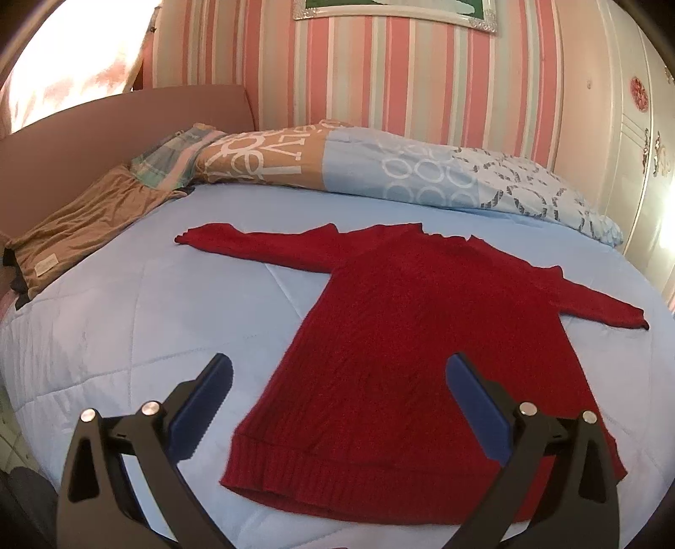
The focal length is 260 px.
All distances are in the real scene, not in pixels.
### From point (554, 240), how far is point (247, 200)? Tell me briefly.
From point (554, 240) to point (247, 200) it is 95.8 cm.

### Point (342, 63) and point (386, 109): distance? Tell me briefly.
From point (342, 63) to point (386, 109) it is 43.8 cm.

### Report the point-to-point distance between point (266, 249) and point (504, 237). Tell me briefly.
The straight-line distance between point (266, 249) and point (504, 237) is 59.2 cm.

